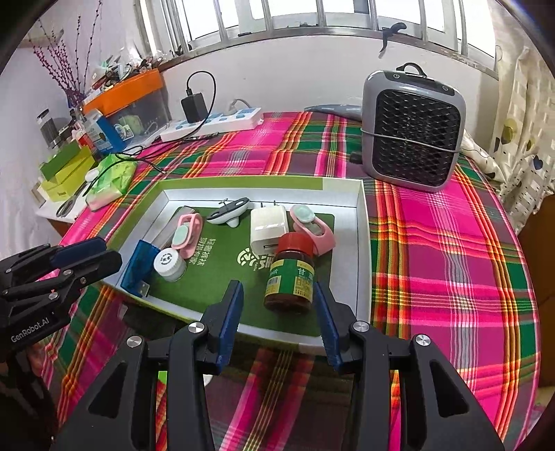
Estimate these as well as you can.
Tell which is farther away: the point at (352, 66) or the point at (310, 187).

point at (352, 66)

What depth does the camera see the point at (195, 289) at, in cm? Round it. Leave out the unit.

17

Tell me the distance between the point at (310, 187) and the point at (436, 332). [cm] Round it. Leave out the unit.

17

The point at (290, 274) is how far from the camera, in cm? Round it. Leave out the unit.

13

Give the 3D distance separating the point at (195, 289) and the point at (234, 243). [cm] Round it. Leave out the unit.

6

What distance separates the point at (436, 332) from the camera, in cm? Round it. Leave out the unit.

11

